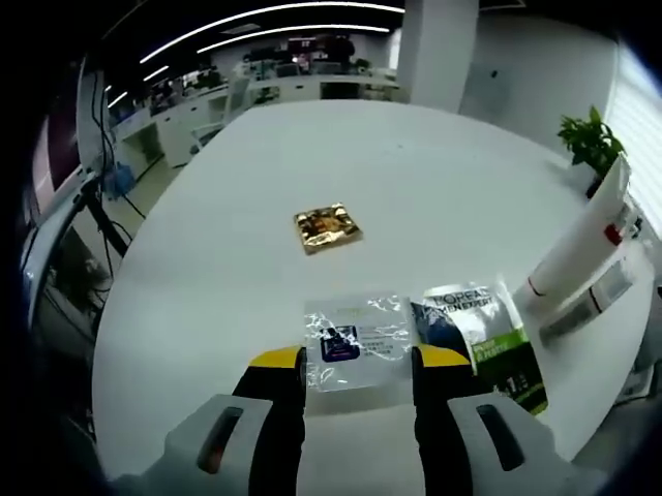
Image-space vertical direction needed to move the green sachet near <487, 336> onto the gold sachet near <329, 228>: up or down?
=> up
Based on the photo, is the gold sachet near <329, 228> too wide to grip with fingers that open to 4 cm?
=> Yes
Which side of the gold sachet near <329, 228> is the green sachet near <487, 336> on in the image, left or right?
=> right
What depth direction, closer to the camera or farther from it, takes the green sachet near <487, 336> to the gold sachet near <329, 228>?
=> farther
